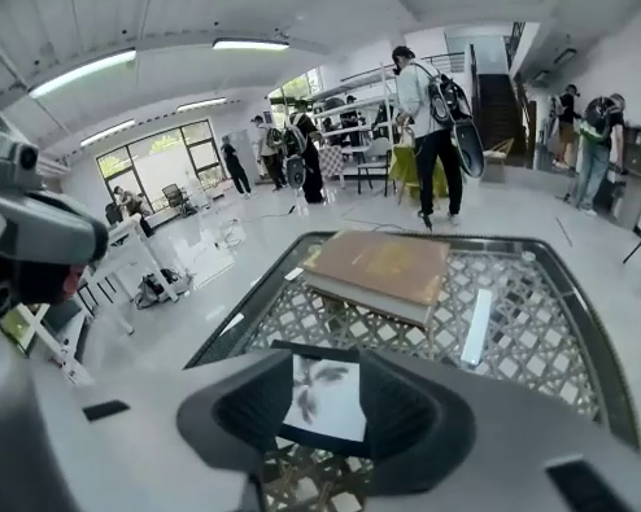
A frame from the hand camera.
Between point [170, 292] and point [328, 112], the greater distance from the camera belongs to point [328, 112].
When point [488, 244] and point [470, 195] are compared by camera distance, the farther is point [470, 195].
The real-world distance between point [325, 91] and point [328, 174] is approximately 6 ft.
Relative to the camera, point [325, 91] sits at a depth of 10 ft.
